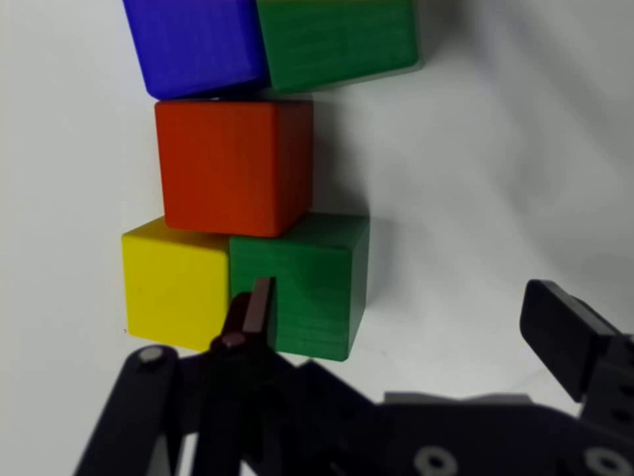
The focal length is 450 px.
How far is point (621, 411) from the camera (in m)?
0.086
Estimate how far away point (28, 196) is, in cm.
26.7
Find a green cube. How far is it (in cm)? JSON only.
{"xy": [335, 40], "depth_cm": 14.8}
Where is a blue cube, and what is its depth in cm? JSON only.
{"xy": [197, 35], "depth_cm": 15.9}
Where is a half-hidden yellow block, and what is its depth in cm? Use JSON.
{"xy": [174, 258], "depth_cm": 19.0}
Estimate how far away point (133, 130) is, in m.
0.235
